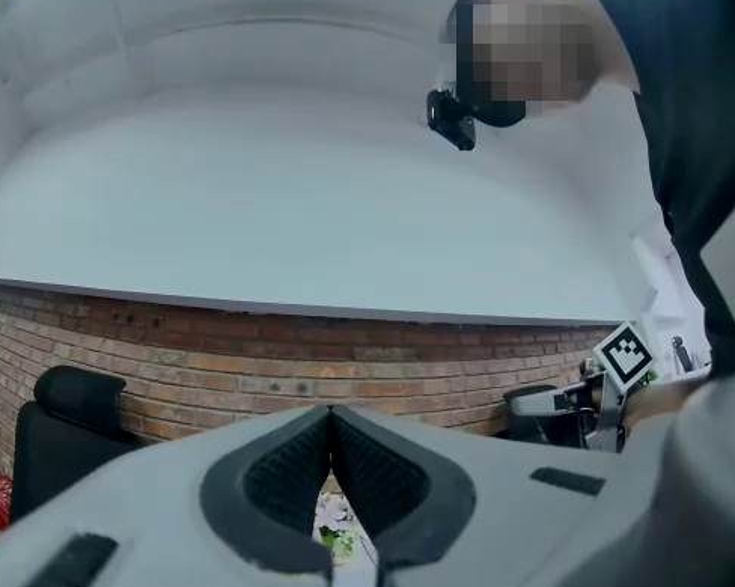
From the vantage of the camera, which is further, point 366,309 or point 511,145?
point 511,145

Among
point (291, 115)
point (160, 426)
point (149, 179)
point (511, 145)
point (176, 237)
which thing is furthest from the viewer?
point (511, 145)

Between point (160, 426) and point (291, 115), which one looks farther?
point (291, 115)

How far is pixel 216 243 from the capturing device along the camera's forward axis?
2.029ft

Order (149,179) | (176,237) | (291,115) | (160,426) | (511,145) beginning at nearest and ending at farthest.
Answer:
(160,426) < (176,237) < (149,179) < (291,115) < (511,145)

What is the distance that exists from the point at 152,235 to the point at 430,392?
44.10 inches

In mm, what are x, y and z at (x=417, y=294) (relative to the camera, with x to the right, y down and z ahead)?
(164, 2, 743)

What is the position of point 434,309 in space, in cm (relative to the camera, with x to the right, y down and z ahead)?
(21.8, 5.1, 73.6)

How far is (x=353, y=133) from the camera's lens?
108.8 cm

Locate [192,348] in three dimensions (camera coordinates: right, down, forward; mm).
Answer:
(-563, 183, 591)

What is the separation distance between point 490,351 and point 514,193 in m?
1.03

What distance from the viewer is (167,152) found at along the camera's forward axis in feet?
2.39

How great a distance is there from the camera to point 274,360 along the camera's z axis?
0.66m

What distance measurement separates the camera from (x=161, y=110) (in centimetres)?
87.0

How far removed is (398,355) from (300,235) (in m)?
0.53

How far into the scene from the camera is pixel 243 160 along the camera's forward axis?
80.7 centimetres

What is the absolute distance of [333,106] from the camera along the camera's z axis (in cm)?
121.0

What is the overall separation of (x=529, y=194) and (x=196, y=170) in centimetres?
193.3

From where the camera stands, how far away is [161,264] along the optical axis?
0.54 metres

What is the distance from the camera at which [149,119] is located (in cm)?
81.0

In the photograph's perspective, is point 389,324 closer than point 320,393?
No

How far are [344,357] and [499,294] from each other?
64.1 cm

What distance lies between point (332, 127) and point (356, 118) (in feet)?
0.74
